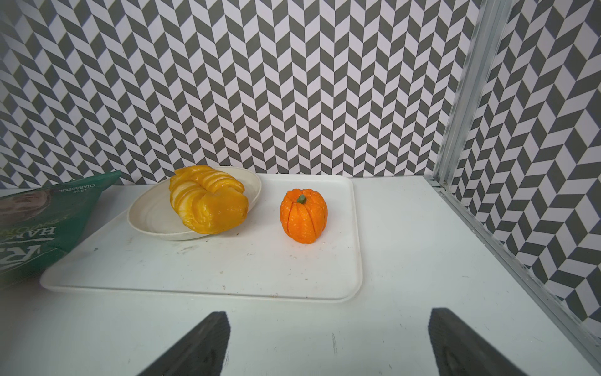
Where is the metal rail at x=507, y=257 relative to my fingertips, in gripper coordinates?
right by 29.7 centimeters / down by 13.6 centimeters / forward by 18.9 centimeters

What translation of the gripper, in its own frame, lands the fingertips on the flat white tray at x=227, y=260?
left by 11.5 centimeters / down by 10.7 centimeters / forward by 14.7 centimeters

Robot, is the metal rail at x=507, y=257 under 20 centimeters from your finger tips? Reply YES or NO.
NO

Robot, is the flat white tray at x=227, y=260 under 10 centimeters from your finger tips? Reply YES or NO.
NO

